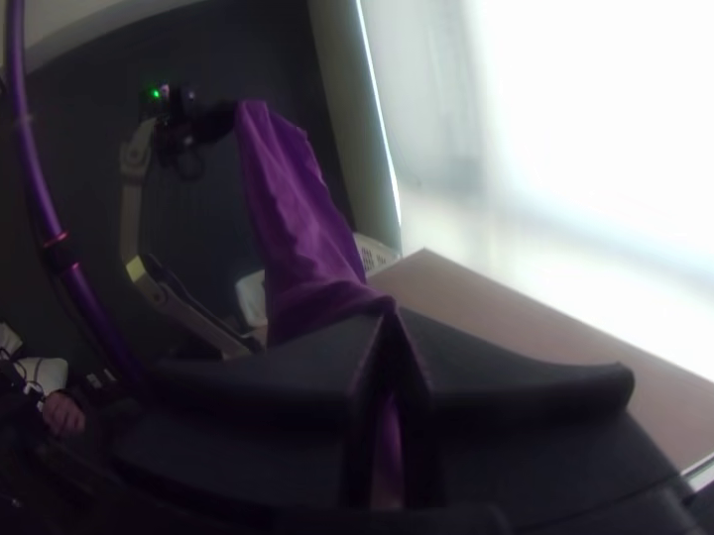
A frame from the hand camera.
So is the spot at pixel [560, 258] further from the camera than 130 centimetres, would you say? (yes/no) no
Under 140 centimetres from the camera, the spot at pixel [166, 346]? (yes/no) no
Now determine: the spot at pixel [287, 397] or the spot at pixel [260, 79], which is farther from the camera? the spot at pixel [260, 79]
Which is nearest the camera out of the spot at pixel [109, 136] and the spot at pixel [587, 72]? the spot at pixel [587, 72]
